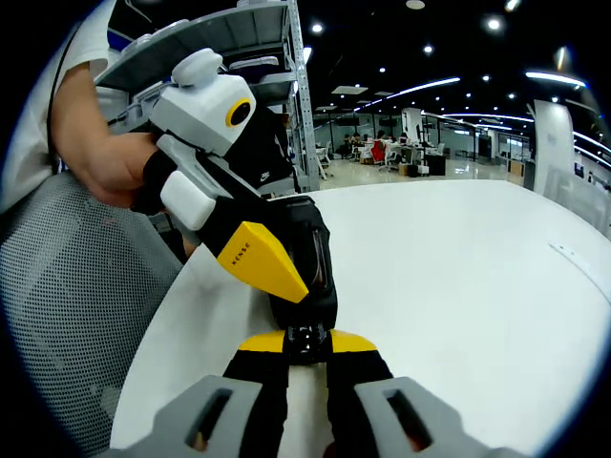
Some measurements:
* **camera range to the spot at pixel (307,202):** 14.2 cm
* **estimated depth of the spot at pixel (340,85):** 419.6 cm
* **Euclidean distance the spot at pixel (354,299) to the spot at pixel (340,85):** 574.9 cm
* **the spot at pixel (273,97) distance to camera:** 101.3 cm
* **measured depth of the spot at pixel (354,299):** 16.4 cm
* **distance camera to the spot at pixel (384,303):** 15.3 cm
